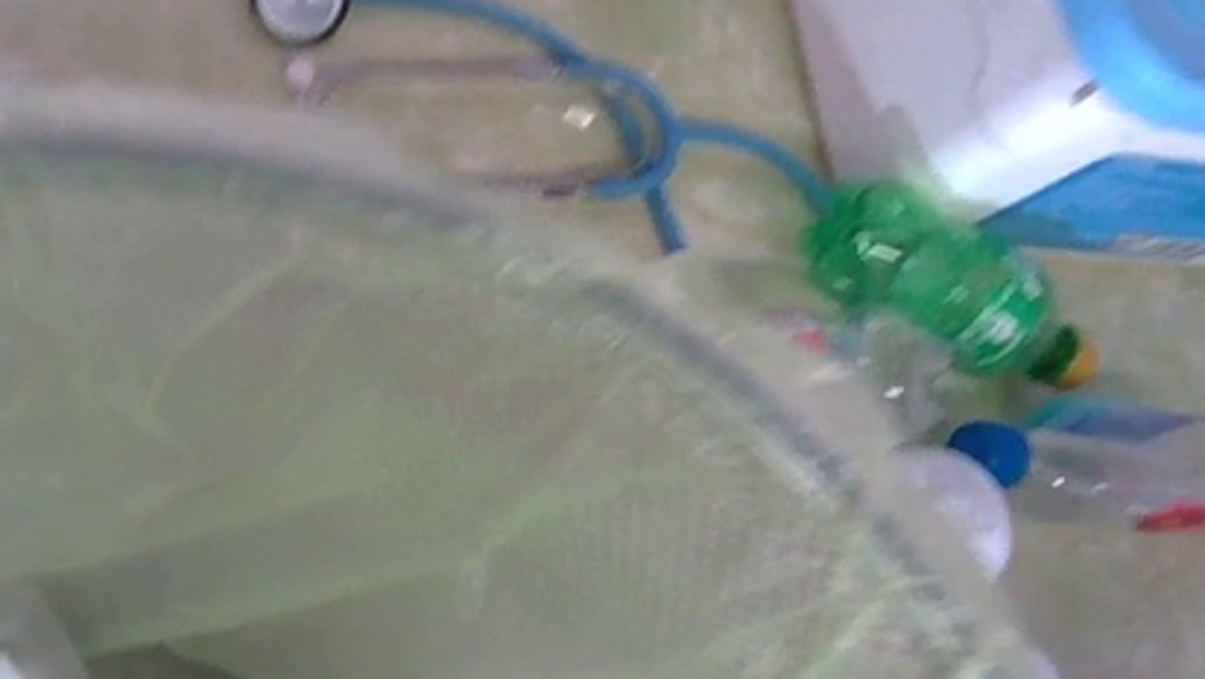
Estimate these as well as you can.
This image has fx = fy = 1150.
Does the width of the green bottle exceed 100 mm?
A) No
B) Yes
A) No
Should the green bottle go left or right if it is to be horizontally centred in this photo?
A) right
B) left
B) left
